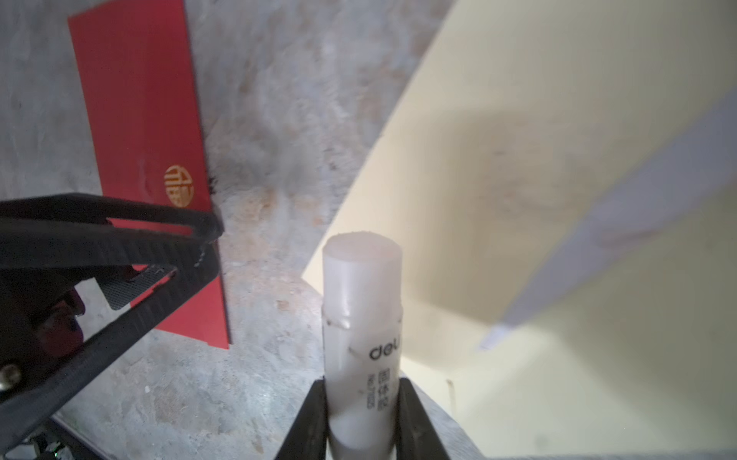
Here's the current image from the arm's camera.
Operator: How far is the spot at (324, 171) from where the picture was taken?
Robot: 0.134m or so.
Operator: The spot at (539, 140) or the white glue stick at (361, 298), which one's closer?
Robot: Looks like the white glue stick at (361, 298).
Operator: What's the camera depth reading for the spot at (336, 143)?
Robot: That's 0.129m.
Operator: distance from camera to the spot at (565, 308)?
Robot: That's 0.107m.
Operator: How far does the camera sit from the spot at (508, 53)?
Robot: I'd estimate 0.097m.
